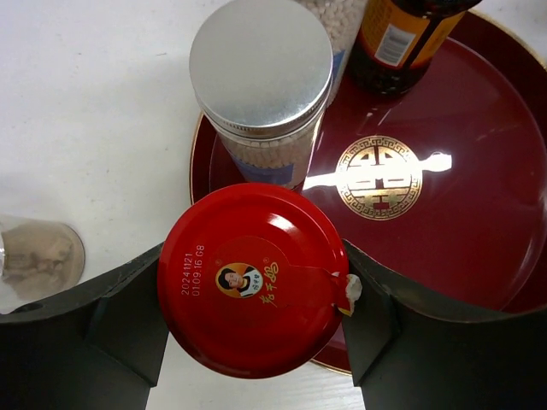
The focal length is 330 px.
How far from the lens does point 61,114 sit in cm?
29.5

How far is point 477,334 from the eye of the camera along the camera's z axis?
4.6 cm

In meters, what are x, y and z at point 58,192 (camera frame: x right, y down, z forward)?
(-0.181, -0.015, 0.286)

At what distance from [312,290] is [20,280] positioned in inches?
7.89

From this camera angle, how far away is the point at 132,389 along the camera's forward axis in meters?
0.097

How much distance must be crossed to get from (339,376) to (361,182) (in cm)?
15.5

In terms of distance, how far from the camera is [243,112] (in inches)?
5.10

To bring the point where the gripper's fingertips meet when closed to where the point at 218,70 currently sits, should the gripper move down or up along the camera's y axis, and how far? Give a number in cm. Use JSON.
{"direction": "up", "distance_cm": 7.2}

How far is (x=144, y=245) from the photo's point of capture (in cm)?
27.8

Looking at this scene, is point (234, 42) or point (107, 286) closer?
point (107, 286)

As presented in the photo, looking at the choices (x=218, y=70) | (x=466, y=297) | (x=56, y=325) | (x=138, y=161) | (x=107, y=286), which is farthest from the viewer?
(x=138, y=161)

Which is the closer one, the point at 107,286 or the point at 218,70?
the point at 107,286

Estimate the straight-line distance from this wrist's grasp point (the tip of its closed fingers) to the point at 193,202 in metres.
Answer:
0.118

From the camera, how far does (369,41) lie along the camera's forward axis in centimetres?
23.2

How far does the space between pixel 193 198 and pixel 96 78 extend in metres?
0.154

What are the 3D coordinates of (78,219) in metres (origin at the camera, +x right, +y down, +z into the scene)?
(-0.162, 0.009, 0.283)

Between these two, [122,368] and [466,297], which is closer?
[122,368]

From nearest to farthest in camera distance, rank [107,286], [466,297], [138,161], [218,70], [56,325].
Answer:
[56,325] < [107,286] < [218,70] < [466,297] < [138,161]

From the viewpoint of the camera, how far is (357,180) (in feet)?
0.899

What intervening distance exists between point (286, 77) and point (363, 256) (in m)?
0.074

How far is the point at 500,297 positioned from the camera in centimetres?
25.8

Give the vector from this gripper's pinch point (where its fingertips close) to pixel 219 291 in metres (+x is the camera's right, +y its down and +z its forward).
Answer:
(-0.011, 0.010, -0.042)

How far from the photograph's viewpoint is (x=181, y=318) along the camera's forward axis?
108mm

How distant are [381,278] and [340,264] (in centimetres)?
1.7

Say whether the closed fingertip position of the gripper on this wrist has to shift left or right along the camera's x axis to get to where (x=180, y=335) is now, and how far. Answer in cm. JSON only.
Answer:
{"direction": "left", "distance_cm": 2.4}

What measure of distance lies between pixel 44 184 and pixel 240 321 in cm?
26.6

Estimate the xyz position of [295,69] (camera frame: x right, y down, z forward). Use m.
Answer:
(0.011, -0.055, 0.130)
